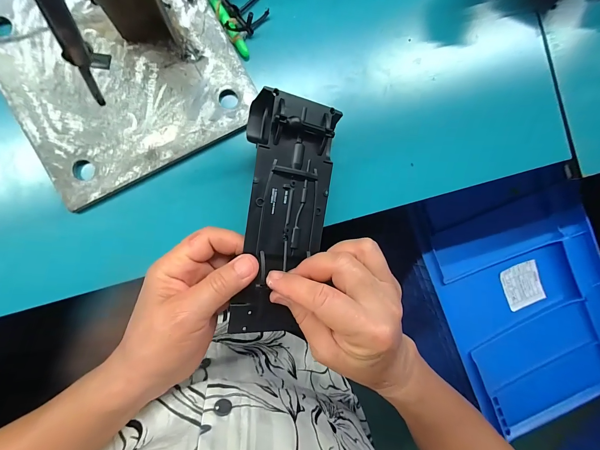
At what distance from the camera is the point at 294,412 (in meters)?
0.223

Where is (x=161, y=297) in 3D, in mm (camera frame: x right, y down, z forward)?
(-97, 50, 197)

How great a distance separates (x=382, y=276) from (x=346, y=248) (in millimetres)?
33

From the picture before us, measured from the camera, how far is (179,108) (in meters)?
0.259

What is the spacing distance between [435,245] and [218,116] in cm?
39.2

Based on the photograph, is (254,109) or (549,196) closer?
(254,109)

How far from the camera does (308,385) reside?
356mm

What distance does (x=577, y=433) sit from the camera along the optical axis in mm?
1131

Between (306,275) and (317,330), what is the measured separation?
0.135 ft

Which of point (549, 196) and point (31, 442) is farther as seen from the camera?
point (549, 196)

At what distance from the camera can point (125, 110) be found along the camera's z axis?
25.4 cm

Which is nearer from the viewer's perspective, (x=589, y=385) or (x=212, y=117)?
(x=212, y=117)

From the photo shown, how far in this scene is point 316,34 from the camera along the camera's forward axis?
1.015ft

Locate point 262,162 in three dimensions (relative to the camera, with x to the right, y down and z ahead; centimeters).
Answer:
(-2.9, -4.9, 22.0)

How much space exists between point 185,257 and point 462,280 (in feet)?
1.482

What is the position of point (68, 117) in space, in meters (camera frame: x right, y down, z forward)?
(-0.204, -0.095, 0.249)

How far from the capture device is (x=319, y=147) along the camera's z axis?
0.781 ft

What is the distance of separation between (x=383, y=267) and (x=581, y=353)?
56.0 centimetres

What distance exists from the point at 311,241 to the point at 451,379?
1.541 feet

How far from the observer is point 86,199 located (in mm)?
248

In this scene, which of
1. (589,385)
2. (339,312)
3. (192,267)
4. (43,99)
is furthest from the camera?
(589,385)

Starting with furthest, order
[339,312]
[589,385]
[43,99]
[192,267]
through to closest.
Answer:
[589,385] → [43,99] → [192,267] → [339,312]

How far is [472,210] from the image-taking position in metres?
0.465
